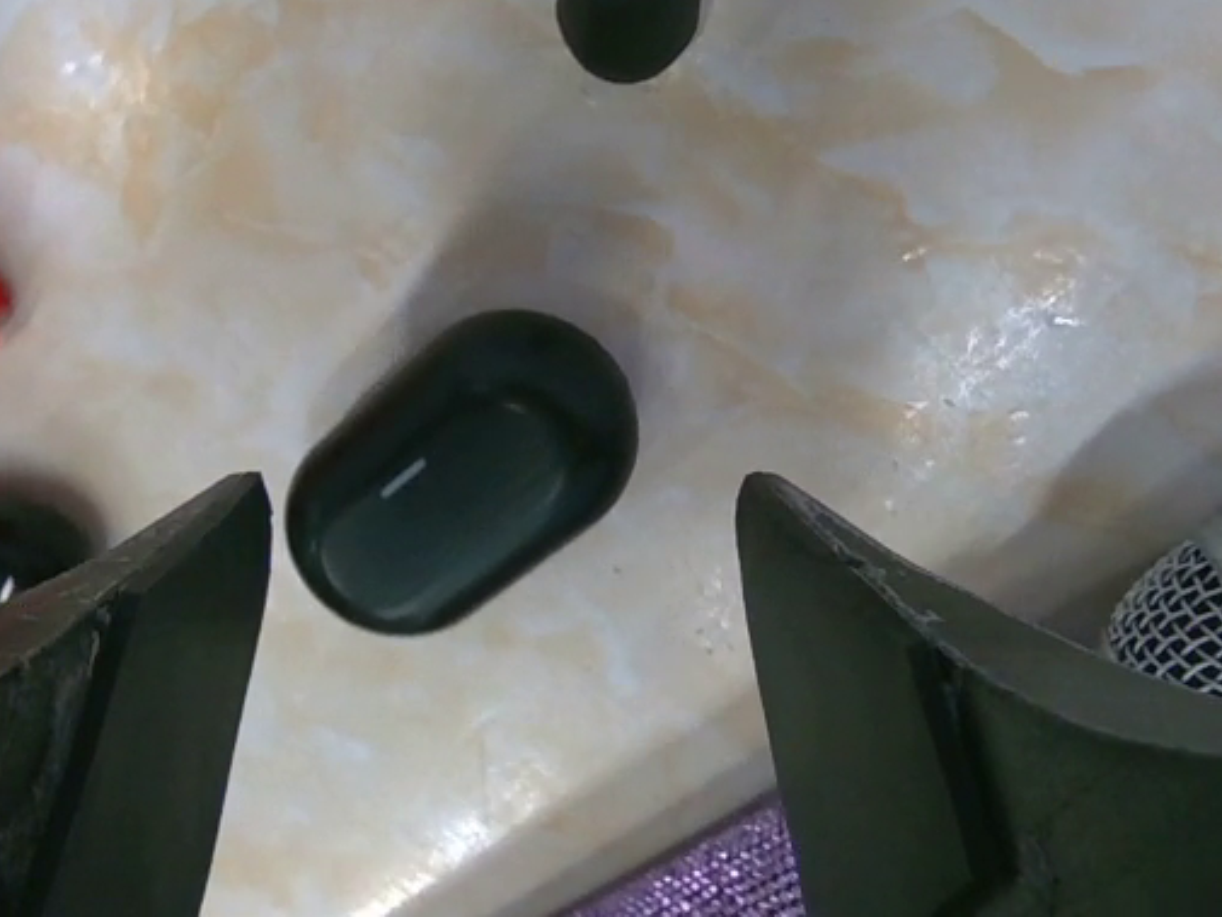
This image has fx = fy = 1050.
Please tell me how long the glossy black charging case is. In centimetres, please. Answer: 6.4 cm
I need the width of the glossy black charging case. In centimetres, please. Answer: 3.7 cm
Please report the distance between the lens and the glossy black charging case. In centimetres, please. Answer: 16.2 cm
